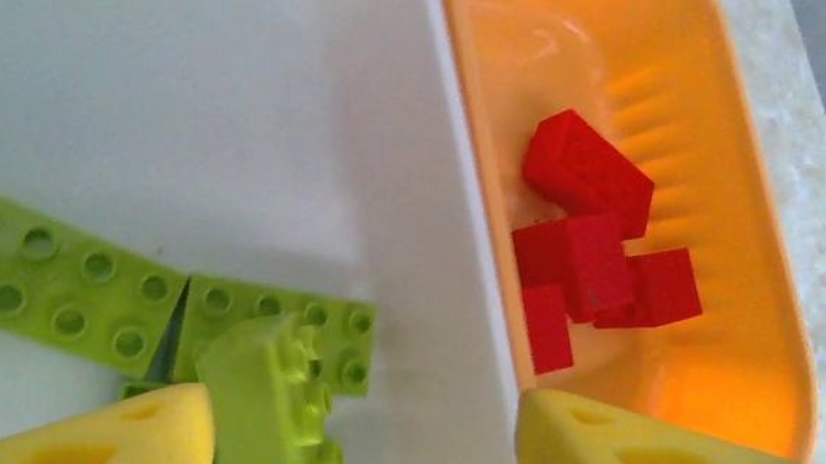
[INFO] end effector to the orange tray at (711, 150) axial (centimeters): 17.8
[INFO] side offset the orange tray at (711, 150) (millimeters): 162 right
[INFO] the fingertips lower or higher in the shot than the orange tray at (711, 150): lower
